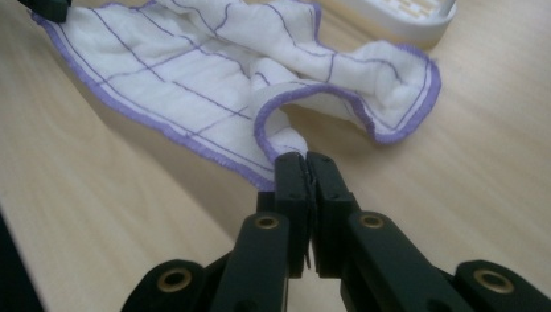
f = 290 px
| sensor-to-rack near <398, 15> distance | 230 millimeters |
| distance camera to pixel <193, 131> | 183 millimeters |
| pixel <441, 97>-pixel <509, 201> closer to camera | pixel <509, 201> |
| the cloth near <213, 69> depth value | 216 millimeters |
